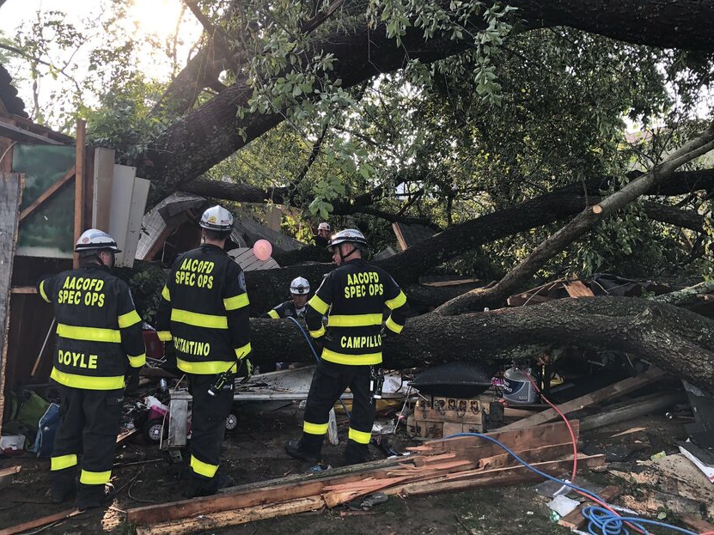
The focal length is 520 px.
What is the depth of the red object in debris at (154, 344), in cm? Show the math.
Opposite edges: (151, 328), (156, 359)
Actual size ≈ 36.3 cm
Size in the image = √((156 - 151)² + (359 - 328)²) = 31 px
Depth = focal length × actual size / size in the image = 520 × 36.3 / 31 = 608.9 cm
